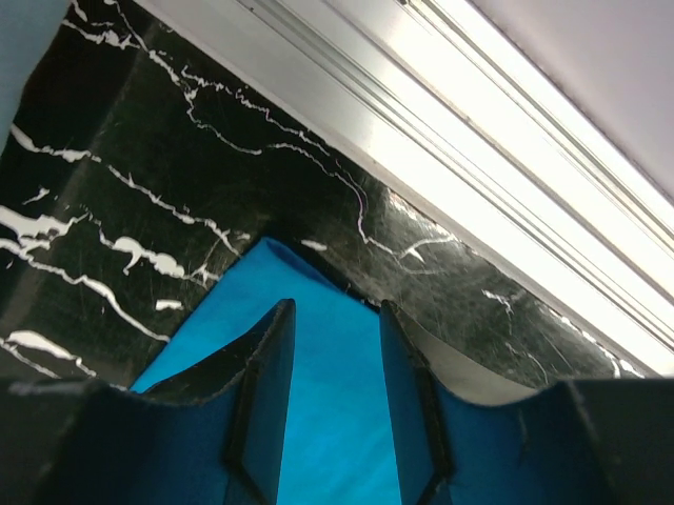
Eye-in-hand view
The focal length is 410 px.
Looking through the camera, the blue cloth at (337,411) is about 20.5 centimetres away.
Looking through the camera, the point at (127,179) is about 15.2 centimetres away.
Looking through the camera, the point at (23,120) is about 14.1 centimetres away.
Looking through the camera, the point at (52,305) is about 17.5 centimetres away.
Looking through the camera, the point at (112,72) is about 13.6 centimetres away.
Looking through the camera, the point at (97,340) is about 18.4 centimetres away.
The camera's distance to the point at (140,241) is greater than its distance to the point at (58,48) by 3.1 centimetres.
